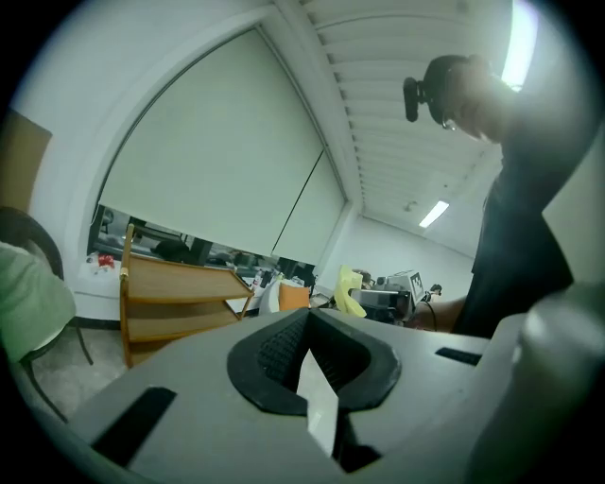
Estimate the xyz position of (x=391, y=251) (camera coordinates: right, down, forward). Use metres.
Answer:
(2.308, 0.330, 3.439)

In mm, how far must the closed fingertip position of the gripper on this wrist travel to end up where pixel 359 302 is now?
159

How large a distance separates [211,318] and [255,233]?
962 mm

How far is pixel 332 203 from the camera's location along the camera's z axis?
284.5 centimetres

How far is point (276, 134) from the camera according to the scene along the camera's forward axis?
3.997ft

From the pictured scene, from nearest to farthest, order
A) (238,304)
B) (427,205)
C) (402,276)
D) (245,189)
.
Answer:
(402,276) → (245,189) → (238,304) → (427,205)

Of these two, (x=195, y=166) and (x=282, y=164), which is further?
(x=282, y=164)

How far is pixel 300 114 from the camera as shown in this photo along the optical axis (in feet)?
4.330

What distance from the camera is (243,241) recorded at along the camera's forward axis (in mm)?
1393

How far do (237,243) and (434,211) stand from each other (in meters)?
2.921

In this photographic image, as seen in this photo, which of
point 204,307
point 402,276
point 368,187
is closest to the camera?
point 402,276

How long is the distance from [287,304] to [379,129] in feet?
8.357

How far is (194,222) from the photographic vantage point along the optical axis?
93.1 cm

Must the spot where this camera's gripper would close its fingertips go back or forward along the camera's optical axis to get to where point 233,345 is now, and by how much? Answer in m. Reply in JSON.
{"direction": "back", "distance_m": 0.056}

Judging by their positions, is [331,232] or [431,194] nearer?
[431,194]

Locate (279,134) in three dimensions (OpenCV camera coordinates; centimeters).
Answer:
(-25.4, -105.7, 124.0)

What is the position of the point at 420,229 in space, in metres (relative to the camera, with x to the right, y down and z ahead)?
(3.046, -0.270, 3.169)

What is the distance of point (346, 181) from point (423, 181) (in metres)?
1.430

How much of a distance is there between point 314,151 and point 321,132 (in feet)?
0.976

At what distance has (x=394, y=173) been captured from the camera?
215.6 cm

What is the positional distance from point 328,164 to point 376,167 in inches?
36.14

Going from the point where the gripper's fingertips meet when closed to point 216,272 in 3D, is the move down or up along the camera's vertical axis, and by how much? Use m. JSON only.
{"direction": "down", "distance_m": 0.155}

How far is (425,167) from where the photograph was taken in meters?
1.637

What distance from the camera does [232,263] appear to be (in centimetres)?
187.6

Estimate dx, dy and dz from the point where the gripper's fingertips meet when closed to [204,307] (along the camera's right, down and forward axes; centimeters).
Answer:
(-63.0, 37.3, 62.5)

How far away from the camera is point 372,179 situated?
2.625 meters

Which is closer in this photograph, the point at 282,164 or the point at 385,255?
the point at 282,164
